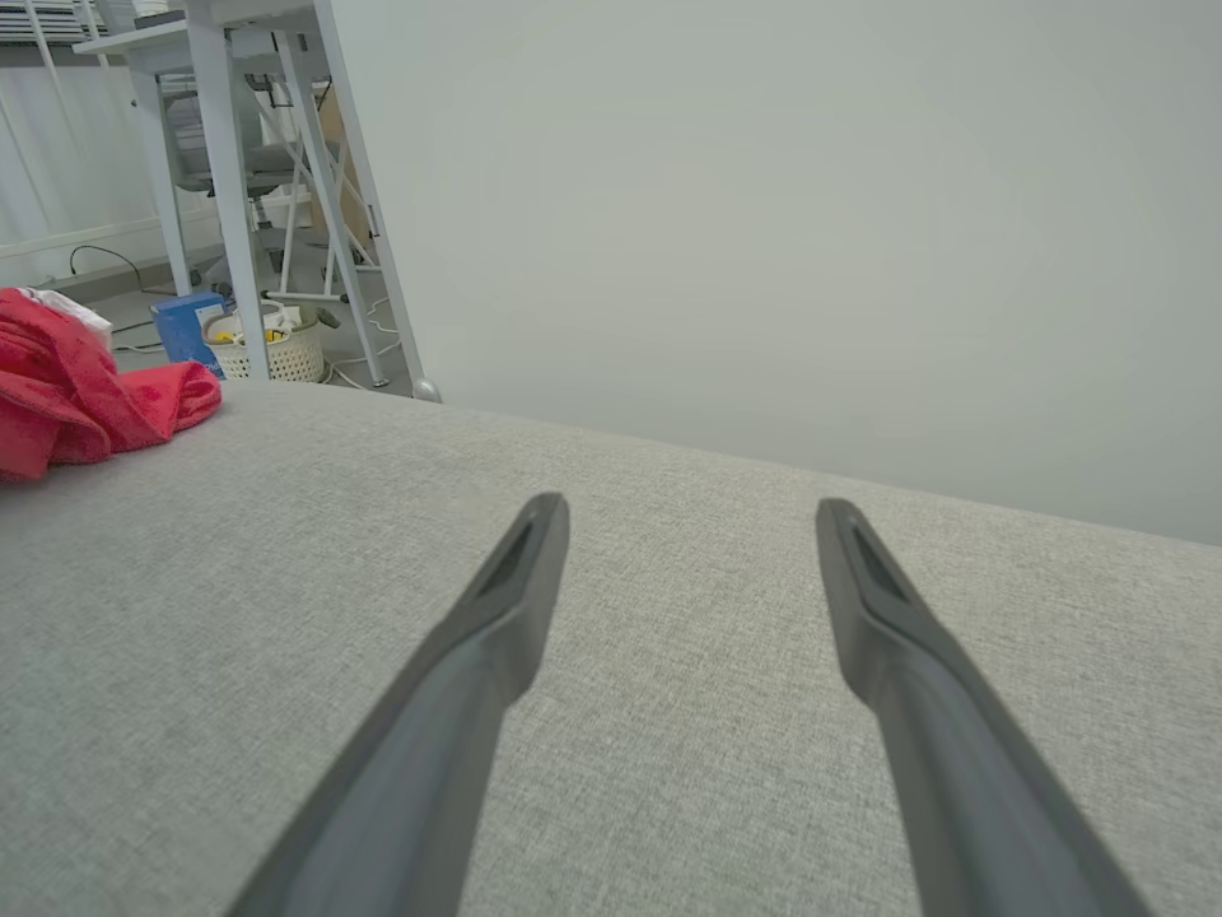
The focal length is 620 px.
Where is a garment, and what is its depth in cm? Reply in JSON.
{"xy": [22, 382], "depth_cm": 32.5}
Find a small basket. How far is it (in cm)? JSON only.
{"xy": [299, 355], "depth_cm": 140.5}
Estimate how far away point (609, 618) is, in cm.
23.3
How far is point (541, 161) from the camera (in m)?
0.568
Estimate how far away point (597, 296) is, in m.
0.607
